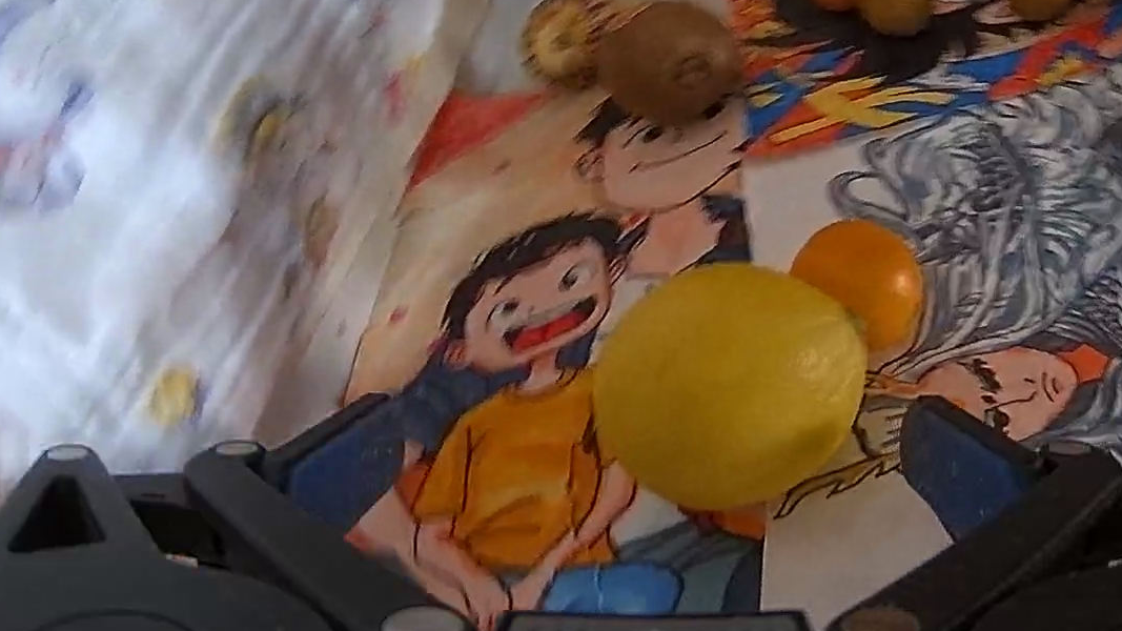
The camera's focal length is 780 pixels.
### Using a camera frame where z increases straight out from the lens, is the z value of the lemon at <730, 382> smaller than that of the brown kiwi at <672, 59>?
Yes

### Taking error as where the robot ended minus where it should be, in image x increasing rightward: if it should be at the orange at <858, 263> but ended at the brown kiwi, is the error positive or negative?
Negative

### Is this statement true or false: the orange at <858, 263> is not to the right of the brown kiwi?
False

### Reading the image from its top edge downward, does the lemon come before the orange at <858, 263>?
No

### If the robot must leave behind whichever item appears nearer the bottom of the photo, which of the orange at <858, 263> or the brown kiwi does it take?
The brown kiwi

